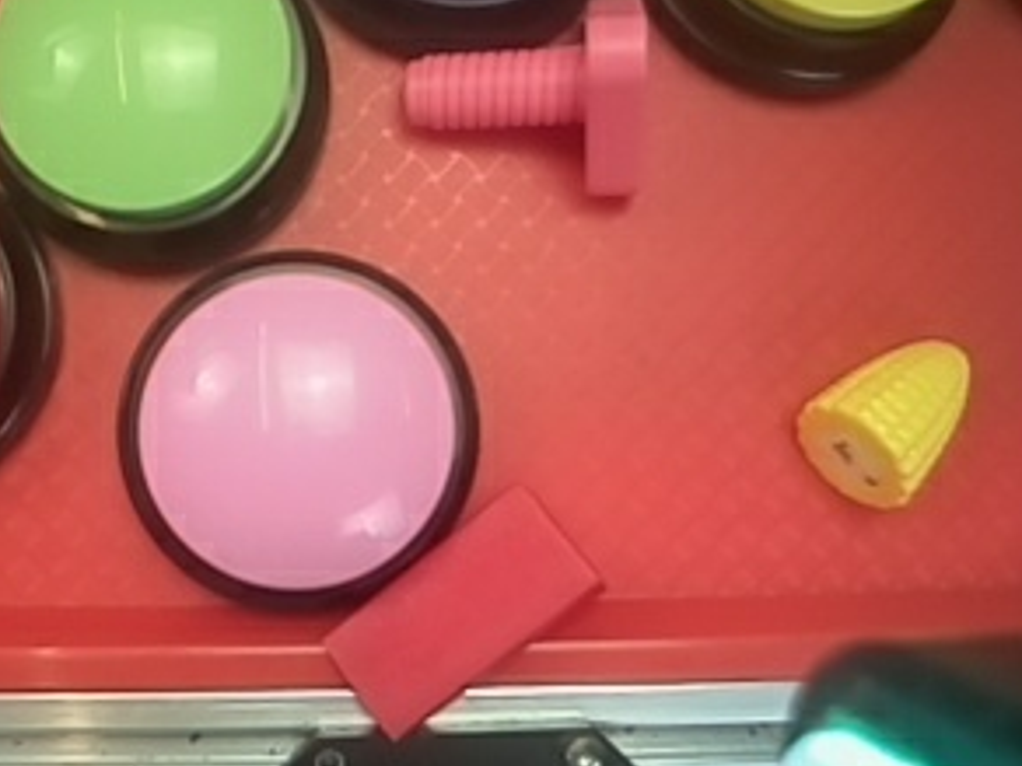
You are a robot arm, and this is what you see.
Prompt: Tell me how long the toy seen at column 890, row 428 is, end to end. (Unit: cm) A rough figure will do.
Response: about 5 cm

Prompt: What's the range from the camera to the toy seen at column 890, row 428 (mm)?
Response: about 266 mm

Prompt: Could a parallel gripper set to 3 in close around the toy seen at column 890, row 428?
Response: yes

